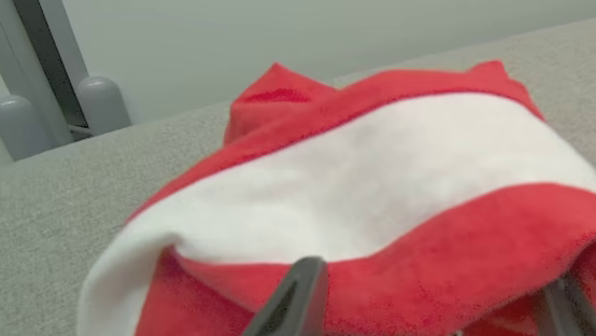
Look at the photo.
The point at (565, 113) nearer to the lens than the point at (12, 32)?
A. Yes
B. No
A.

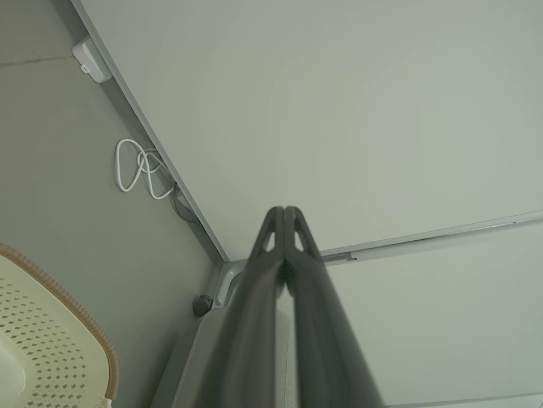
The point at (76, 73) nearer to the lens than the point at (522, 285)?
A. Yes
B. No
A.

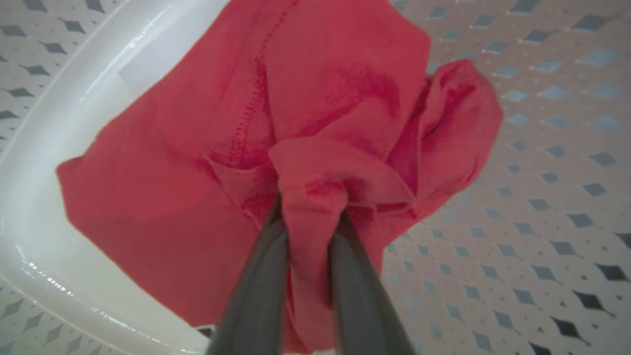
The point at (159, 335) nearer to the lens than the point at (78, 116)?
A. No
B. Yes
A.

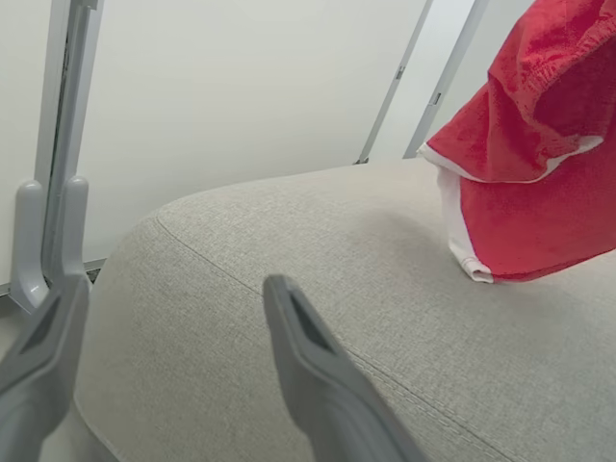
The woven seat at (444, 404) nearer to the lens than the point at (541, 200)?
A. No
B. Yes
B.

